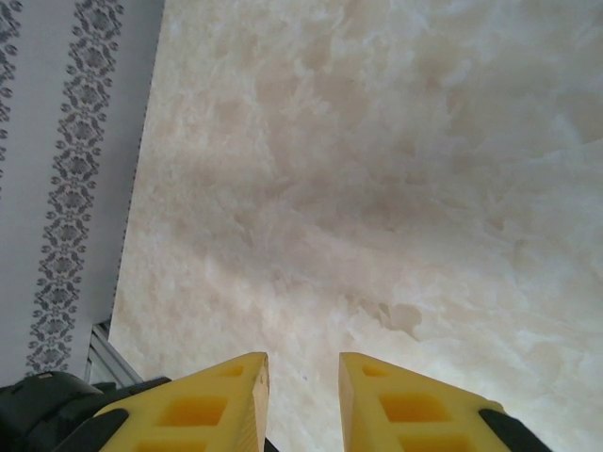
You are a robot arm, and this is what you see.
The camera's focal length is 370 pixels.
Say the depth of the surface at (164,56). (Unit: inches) 23.1
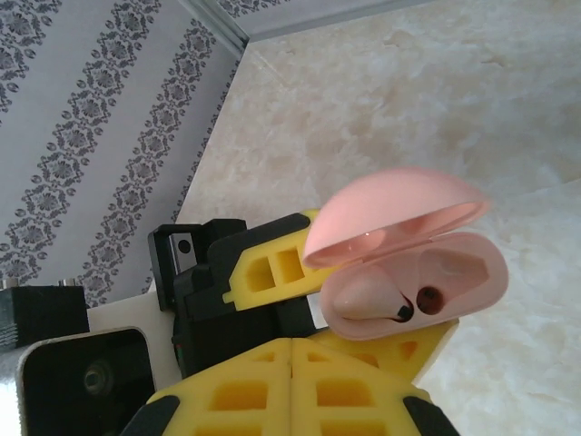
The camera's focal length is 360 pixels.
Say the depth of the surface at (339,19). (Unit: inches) 24.5
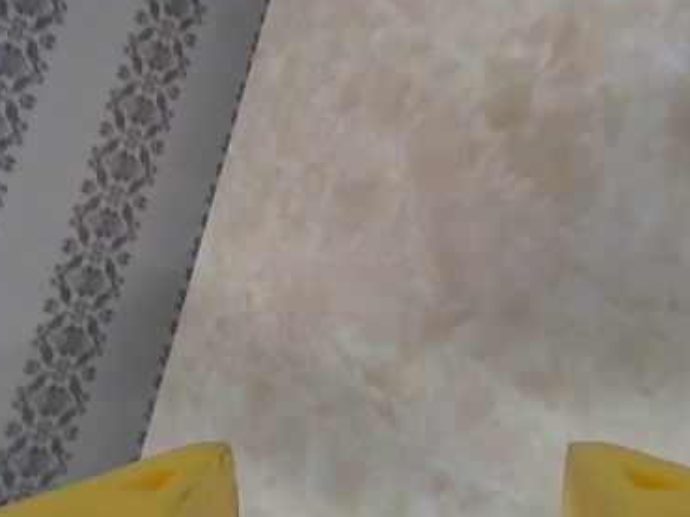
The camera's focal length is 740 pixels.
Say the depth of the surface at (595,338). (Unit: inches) 15.5
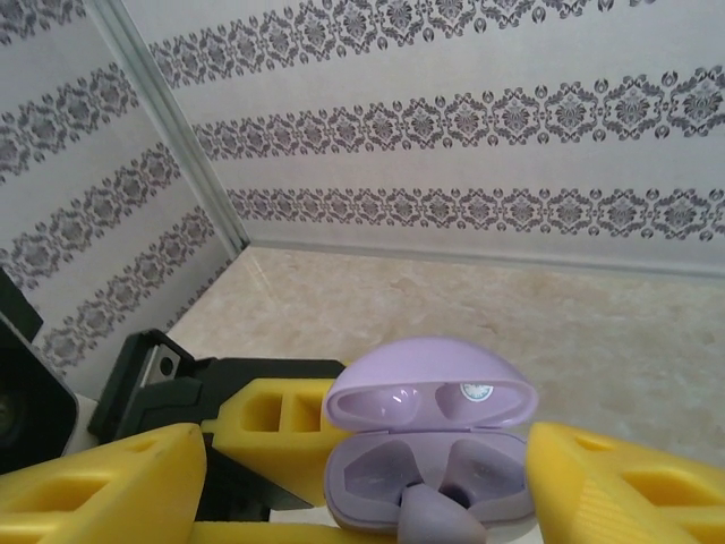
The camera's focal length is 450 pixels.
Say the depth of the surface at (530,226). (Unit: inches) 24.3
